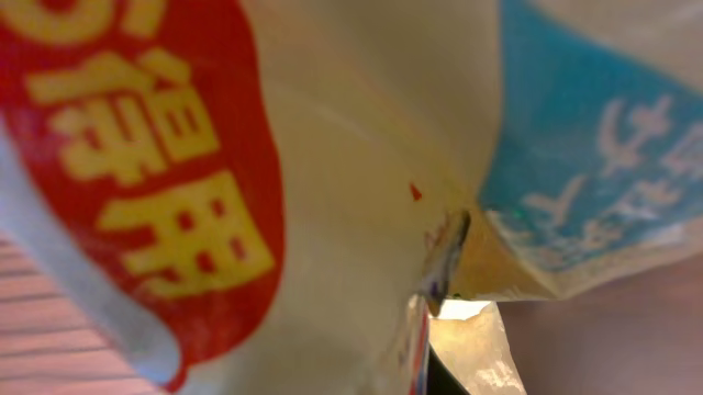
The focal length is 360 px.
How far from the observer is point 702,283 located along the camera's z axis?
0.182 m
